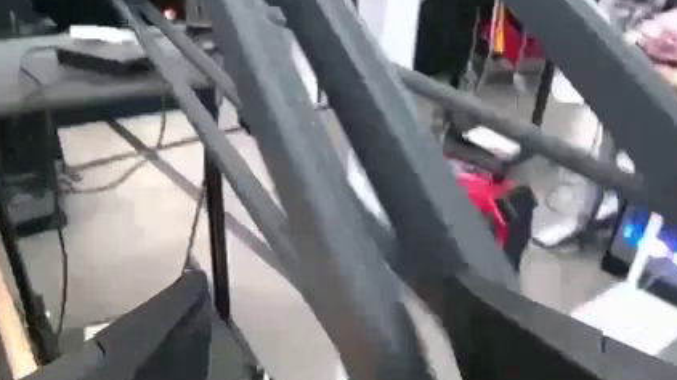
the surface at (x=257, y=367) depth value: 1.35 m
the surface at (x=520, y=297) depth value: 0.09 m
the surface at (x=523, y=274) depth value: 2.01 m
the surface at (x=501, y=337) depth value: 0.09 m
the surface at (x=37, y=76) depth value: 0.79 m
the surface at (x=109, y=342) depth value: 0.07 m
